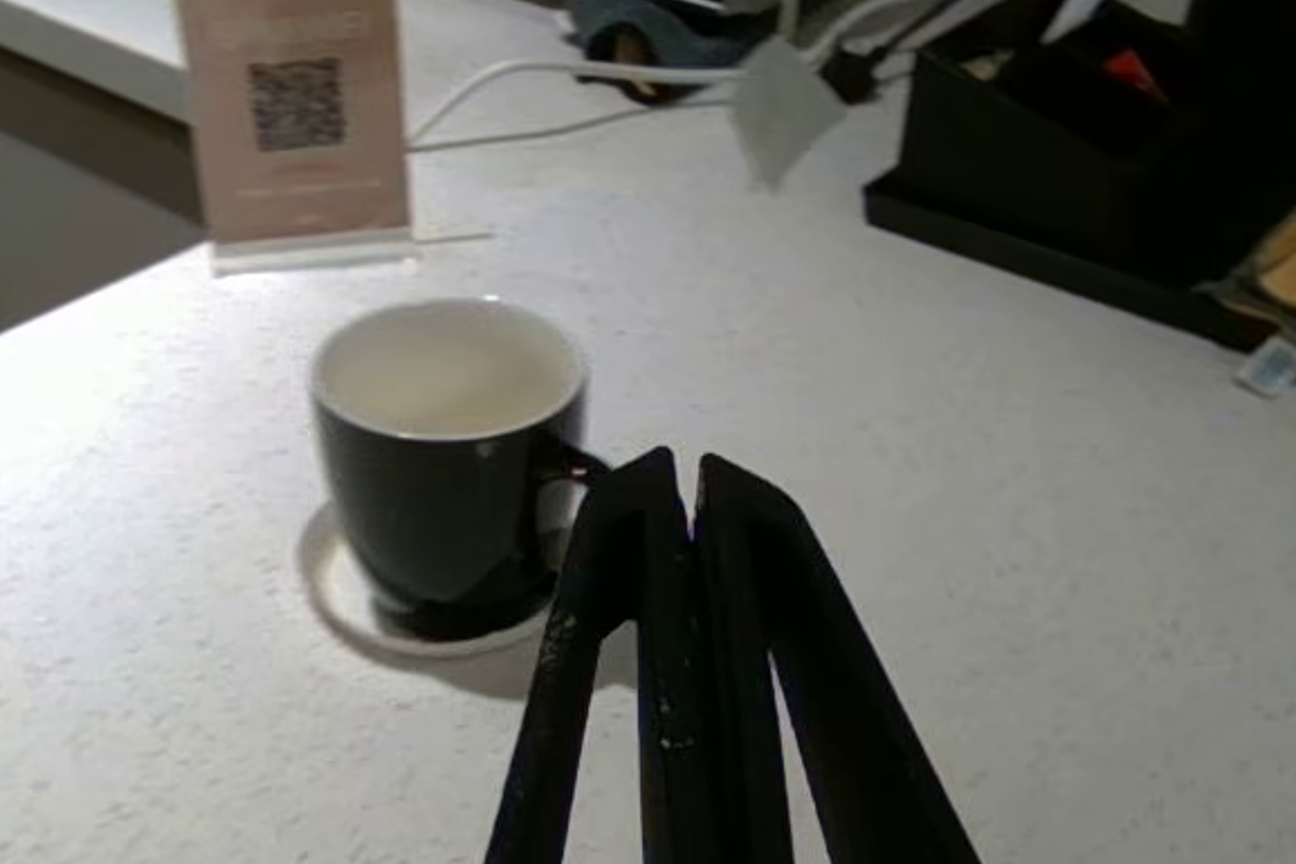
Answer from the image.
Turning the camera which way, right or left, would fail to move the QR sign seen at 295,88 toward the centre of the frame? right
Someone sees this photo reflected in a mirror. Which half, left or right, should they look at to find the cup seen at 443,380? right
